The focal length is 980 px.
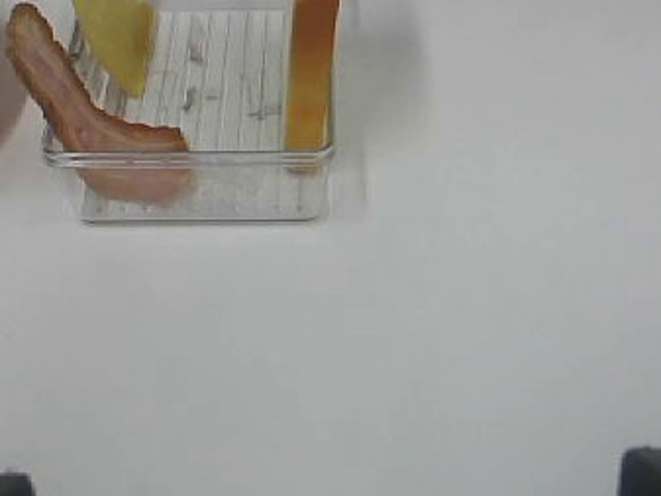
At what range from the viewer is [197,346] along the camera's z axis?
1.391 feet

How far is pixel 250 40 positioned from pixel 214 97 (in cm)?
5.3

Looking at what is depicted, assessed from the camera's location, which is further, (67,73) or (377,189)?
(377,189)

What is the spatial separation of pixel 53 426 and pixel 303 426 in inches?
4.00

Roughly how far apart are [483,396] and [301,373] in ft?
0.252

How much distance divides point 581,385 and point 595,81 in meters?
0.202

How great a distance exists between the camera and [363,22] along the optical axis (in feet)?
1.901

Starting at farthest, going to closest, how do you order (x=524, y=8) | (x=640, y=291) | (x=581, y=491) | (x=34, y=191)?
(x=524, y=8)
(x=34, y=191)
(x=640, y=291)
(x=581, y=491)

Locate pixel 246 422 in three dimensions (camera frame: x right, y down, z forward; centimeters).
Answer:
(-3.5, 7.2, 39.9)

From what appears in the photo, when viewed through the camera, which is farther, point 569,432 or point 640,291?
point 640,291

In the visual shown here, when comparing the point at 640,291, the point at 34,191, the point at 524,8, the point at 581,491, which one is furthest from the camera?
the point at 524,8

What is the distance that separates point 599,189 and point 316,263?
0.146 m

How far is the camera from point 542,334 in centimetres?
42.8

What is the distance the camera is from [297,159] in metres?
0.443

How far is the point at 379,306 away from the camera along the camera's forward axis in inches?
17.26

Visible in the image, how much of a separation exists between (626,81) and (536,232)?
0.128m

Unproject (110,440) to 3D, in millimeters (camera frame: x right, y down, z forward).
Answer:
(-89, 78, 393)

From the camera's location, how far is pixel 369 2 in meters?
0.591

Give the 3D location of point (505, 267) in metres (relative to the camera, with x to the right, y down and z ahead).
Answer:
(0.080, 0.009, 0.453)

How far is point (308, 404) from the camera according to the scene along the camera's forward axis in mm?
404

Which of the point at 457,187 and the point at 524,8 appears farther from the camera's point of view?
the point at 524,8

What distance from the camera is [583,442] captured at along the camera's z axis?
0.392 m

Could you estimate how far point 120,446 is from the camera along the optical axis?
39.1 cm
